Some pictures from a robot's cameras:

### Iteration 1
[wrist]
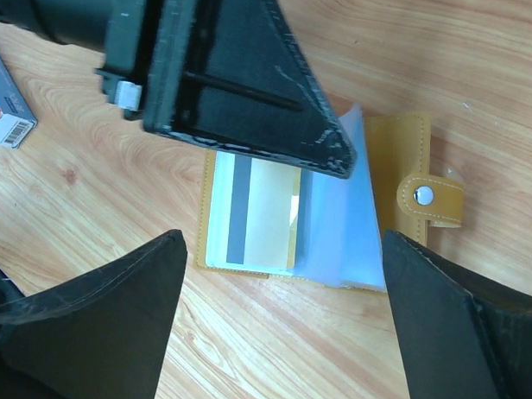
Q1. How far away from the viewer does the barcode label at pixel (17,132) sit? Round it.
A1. about 0.36 metres

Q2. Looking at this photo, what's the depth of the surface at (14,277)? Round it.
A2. about 0.35 metres

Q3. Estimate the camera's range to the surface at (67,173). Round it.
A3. about 0.34 metres


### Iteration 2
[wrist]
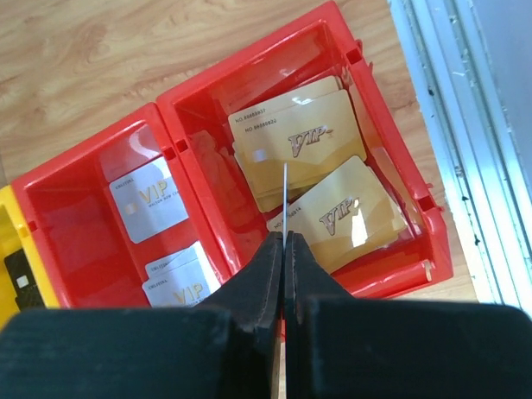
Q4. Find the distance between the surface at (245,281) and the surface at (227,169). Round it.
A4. about 0.18 metres

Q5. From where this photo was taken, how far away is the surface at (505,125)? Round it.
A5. about 0.26 metres

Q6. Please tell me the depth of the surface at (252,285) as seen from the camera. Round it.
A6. about 0.09 metres


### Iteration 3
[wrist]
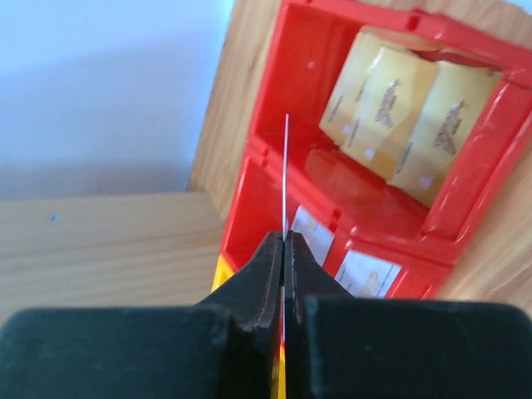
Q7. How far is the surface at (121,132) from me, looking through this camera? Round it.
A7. about 0.56 metres

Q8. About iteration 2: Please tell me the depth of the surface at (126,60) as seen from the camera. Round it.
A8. about 0.32 metres


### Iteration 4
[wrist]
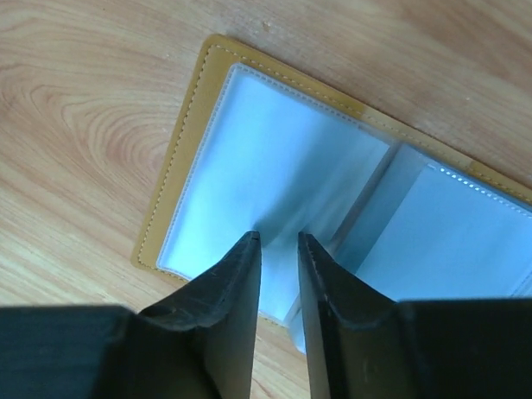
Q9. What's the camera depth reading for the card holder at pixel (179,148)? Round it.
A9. about 0.15 metres

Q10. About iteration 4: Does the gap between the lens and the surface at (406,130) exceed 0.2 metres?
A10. no

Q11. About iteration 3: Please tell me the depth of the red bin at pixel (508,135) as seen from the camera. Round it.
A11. about 0.18 metres

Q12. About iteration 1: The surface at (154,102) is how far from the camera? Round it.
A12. about 0.13 metres

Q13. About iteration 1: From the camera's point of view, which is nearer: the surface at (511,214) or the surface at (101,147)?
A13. the surface at (511,214)

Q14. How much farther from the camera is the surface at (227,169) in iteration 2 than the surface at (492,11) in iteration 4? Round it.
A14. 0.16 metres

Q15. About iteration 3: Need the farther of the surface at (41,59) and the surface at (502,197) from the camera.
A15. the surface at (41,59)

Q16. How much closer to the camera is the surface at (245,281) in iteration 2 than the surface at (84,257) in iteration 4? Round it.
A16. 0.08 metres

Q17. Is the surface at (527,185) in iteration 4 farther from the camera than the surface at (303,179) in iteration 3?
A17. no

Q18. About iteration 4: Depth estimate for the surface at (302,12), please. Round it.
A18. about 0.12 metres

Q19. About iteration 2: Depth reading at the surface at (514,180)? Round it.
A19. about 0.26 metres

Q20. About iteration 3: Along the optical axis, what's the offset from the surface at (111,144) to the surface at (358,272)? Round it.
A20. about -0.25 metres

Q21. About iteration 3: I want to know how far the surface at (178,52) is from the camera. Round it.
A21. about 0.52 metres

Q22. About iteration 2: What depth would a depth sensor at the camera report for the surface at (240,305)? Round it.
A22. about 0.08 metres

